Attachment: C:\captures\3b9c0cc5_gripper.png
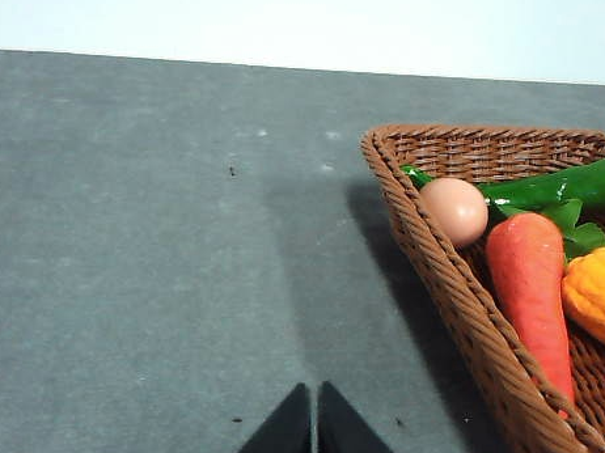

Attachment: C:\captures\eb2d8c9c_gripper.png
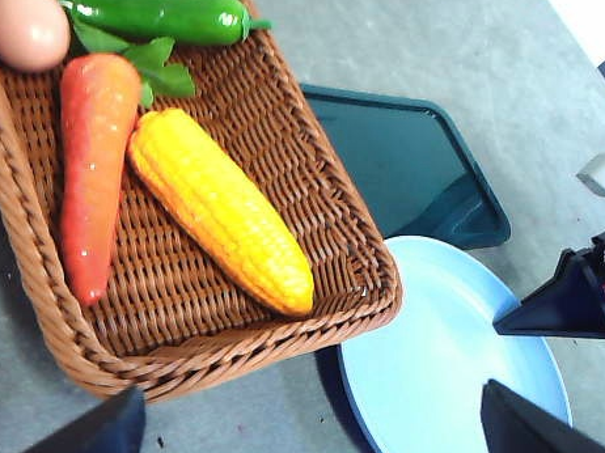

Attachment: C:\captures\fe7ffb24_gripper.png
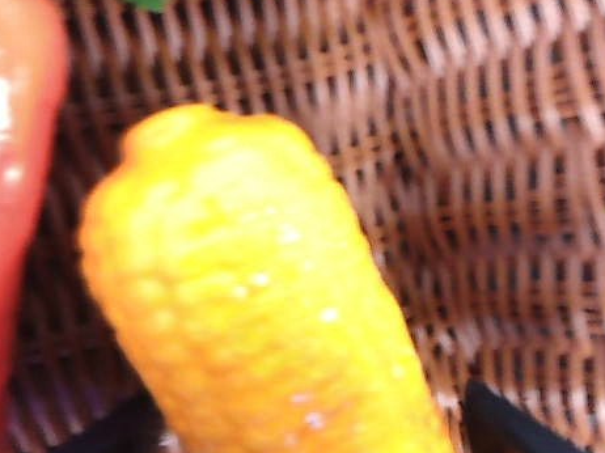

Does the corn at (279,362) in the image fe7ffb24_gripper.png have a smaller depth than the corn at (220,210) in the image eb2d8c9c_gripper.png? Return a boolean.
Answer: True
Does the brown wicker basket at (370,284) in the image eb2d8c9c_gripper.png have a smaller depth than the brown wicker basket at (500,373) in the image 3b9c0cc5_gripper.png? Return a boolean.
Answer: False
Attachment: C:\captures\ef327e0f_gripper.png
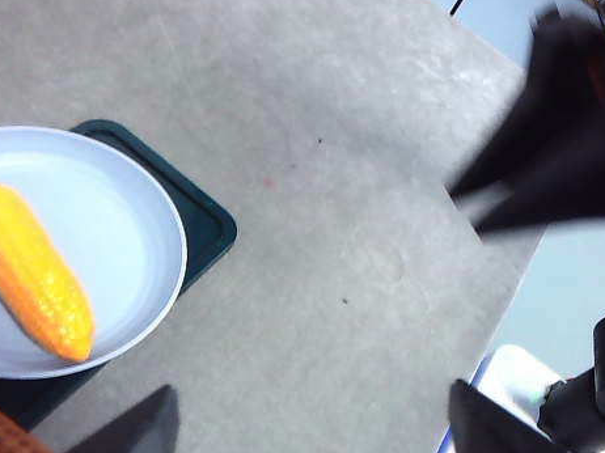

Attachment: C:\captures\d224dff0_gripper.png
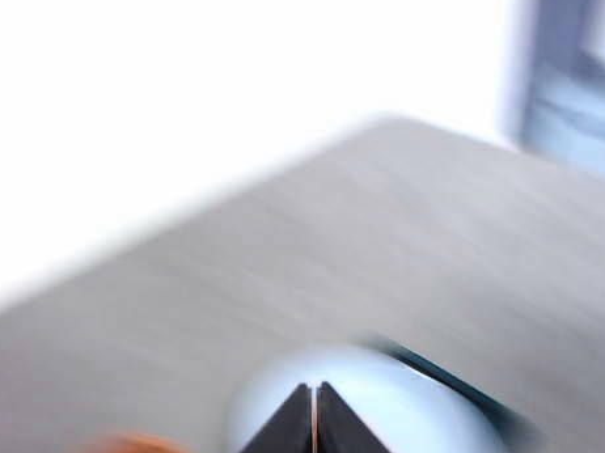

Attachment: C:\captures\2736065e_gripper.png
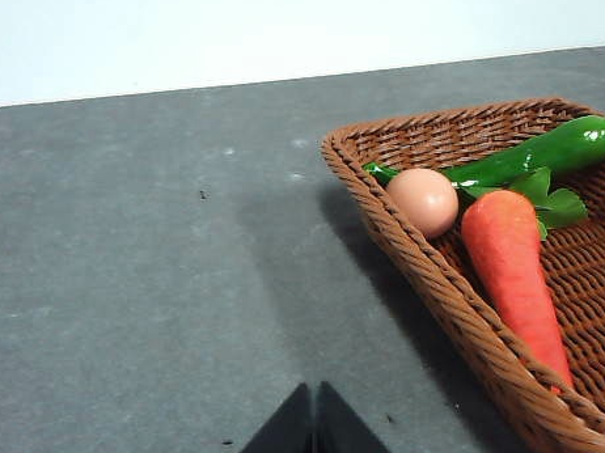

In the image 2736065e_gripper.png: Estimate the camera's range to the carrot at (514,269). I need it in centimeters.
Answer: 29.1 cm
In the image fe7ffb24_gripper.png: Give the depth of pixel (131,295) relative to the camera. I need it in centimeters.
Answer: 9.0 cm
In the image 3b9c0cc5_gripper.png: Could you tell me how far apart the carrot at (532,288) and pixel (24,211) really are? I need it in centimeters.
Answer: 31.5 cm
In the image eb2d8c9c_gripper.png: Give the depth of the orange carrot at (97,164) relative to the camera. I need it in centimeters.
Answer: 29.9 cm
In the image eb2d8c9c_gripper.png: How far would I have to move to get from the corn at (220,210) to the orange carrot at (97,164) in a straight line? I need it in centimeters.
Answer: 6.4 cm
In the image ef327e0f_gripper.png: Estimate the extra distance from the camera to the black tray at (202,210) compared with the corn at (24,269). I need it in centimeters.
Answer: 11.9 cm
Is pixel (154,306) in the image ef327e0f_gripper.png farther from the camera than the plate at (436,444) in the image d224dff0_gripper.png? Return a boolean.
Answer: False
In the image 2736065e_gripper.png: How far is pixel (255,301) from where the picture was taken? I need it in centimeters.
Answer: 34.7 cm
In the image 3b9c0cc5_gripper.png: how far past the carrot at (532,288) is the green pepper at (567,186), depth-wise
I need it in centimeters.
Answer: 8.9 cm
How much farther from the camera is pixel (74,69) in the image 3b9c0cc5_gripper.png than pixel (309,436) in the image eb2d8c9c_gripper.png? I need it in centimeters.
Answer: 30.7 cm
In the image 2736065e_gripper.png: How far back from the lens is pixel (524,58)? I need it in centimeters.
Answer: 76.0 cm
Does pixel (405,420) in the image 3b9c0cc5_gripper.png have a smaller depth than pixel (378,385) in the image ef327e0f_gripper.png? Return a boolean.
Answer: True
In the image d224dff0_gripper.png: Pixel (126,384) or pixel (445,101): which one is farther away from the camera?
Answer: Pixel (445,101)
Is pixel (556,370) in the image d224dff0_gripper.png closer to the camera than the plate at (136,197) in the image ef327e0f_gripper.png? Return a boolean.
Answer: False
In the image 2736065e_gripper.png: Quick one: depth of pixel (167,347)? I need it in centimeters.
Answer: 31.6 cm
